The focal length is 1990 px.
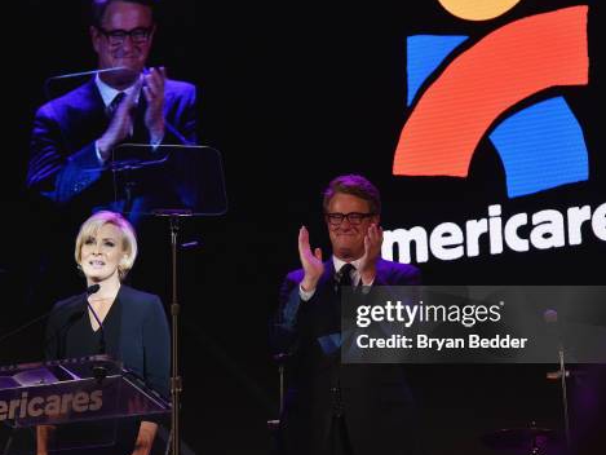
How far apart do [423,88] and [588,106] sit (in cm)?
98

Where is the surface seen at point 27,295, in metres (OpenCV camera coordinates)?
(-1.52, 0.37, 10.94)

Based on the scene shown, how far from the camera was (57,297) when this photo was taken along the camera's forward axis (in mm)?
10845

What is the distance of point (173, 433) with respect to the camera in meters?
7.05

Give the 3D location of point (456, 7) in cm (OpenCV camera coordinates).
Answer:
(87, -125, 1128)

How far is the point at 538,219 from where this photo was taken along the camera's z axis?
10.6m

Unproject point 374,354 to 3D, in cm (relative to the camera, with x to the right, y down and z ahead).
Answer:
(28, 51, 797)

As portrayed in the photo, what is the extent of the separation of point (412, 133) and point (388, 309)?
2036mm

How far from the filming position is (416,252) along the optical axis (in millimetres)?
10683

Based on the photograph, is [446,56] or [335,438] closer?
[335,438]

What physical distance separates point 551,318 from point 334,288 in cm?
273

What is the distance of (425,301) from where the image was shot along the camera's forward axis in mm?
10276

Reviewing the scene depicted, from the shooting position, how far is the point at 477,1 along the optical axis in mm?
11227

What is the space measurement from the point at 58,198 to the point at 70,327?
226 centimetres

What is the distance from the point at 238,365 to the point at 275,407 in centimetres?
34

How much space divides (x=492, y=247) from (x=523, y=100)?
0.92 metres

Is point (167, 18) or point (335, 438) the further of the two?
point (167, 18)

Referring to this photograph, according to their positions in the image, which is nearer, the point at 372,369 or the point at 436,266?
the point at 372,369

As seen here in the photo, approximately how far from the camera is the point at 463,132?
36.2 ft

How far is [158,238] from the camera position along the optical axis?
1103 cm

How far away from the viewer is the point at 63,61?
453 inches
